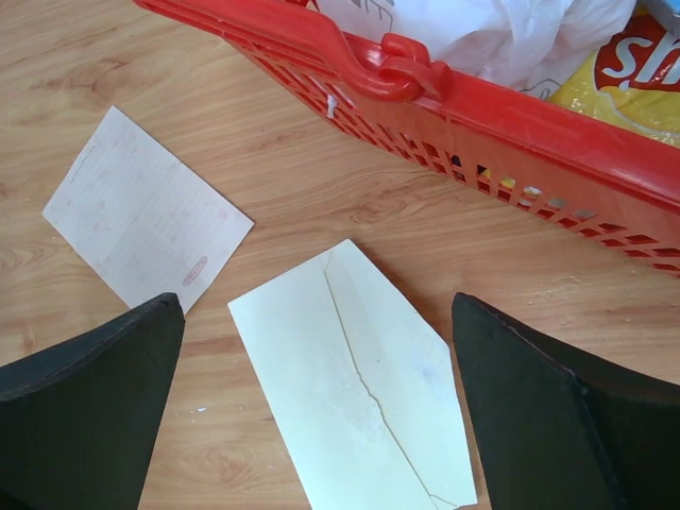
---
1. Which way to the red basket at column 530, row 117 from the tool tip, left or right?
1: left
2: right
2: right
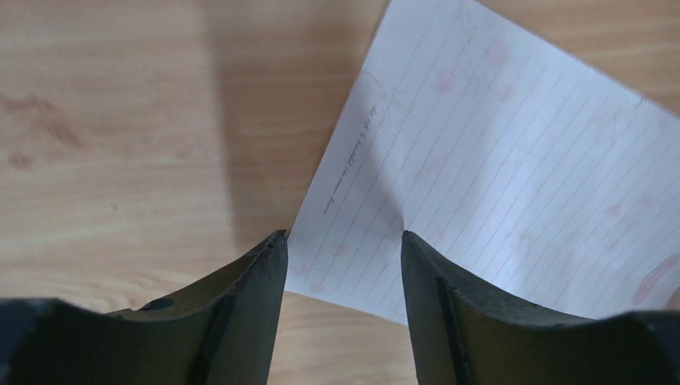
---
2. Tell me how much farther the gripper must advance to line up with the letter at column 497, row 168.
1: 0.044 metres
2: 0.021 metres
2: 0.021 metres
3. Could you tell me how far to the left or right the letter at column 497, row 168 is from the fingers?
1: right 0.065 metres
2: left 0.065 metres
1: right 0.065 metres
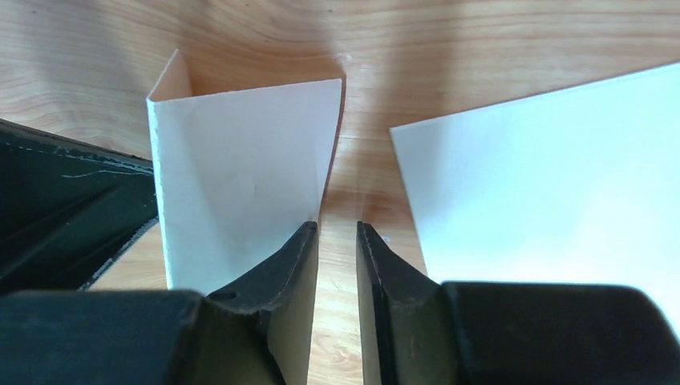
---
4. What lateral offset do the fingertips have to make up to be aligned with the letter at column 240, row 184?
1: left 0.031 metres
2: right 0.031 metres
1: left 0.031 metres
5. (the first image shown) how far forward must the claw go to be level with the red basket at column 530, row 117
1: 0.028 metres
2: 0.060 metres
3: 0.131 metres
1: 0.028 metres
